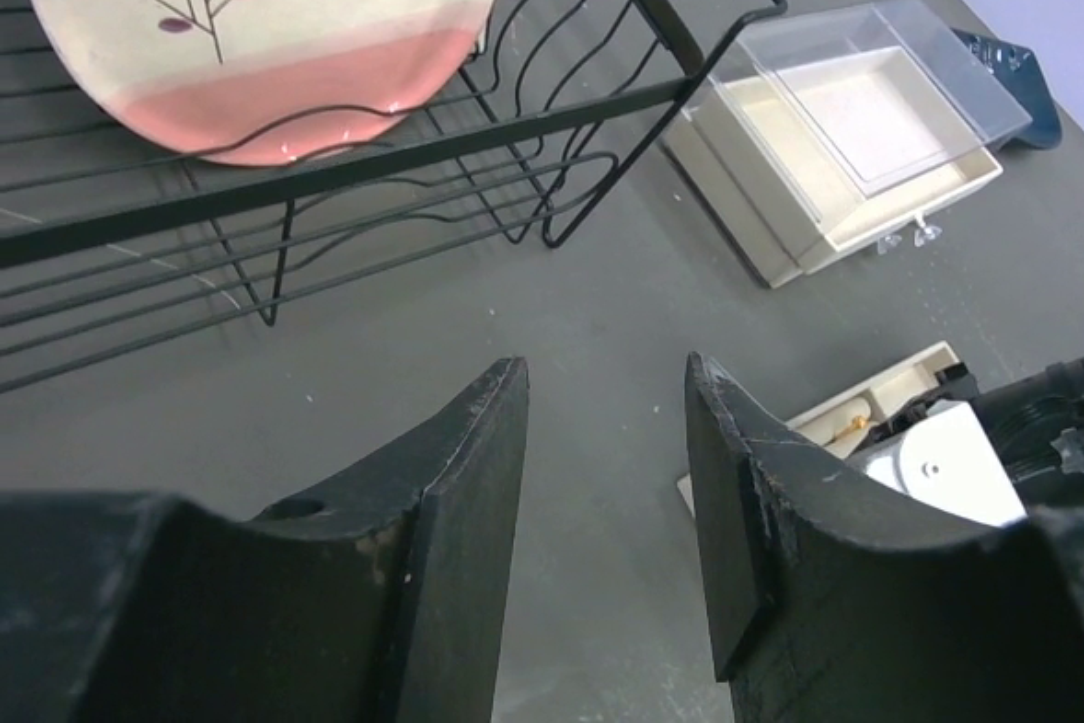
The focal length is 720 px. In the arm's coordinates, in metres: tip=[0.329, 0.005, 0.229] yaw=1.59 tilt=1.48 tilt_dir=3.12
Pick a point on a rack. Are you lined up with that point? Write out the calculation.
Rack: pixel (96, 280)
Where the gripper would land if it went straight down: (438, 582)
Gap right in the image ≈ -0.172 m
Gap up in the image ≈ 0.112 m
Image right, in the arm's axes = (cos(yaw), sin(yaw)) = (cos(1.59), sin(1.59)) = (-0.019, 1.000)
Image up, in the arm's axes = (-sin(yaw), cos(yaw)) = (-1.000, -0.019)
Move = gap right * image right + gap up * image up = -0.172 * (-0.019, 1.000) + 0.112 * (-1.000, -0.019) = (-0.109, -0.174) m
New position = tip + move = (0.329, 0.005) + (-0.109, -0.174) = (0.220, -0.169) m
Distance to move = sqrt((-0.109)^2 + (-0.174)^2) = 0.205 m
Lined up (within 0.02 m)? 0.205 >= 0.02, so no
